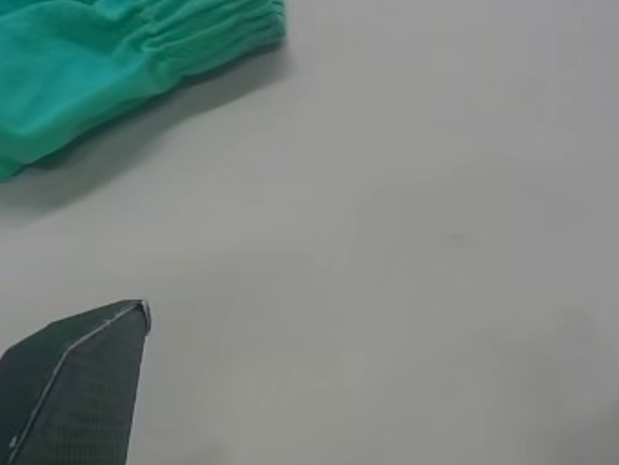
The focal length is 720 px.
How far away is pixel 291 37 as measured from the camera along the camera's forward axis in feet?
0.593

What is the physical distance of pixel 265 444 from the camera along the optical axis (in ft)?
0.384

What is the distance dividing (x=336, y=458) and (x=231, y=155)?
7.6 centimetres

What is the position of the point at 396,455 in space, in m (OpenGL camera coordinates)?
(0.014, -0.035, -0.112)

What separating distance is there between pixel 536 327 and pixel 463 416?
19mm

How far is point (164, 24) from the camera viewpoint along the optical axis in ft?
0.532

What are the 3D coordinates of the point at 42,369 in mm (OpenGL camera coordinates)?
(-27, -14, -71)

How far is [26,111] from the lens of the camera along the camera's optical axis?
15.3cm

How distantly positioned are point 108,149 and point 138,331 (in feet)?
0.284

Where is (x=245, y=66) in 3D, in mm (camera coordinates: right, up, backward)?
(-16, 41, -179)

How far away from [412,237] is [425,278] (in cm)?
1.0

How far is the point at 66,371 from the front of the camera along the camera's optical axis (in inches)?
2.83

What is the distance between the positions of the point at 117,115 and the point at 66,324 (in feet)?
0.297

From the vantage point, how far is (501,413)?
0.111 m

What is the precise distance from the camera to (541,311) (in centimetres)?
11.9

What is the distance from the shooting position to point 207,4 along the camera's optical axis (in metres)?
0.165

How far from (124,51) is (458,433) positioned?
0.109m

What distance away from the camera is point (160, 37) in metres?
0.162
